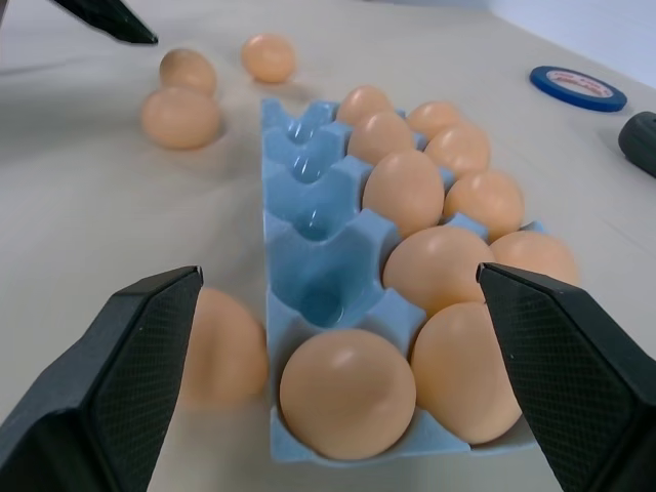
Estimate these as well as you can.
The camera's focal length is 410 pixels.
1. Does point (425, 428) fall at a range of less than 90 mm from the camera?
nope
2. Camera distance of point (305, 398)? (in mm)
Approximately 123 mm.
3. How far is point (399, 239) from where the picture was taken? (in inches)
It's roughly 7.5 in from the lens.
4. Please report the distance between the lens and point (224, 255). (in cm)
Close to 20.8 cm.
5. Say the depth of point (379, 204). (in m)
About 0.199 m.
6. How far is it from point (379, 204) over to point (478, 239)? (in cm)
They're about 5.0 cm apart.
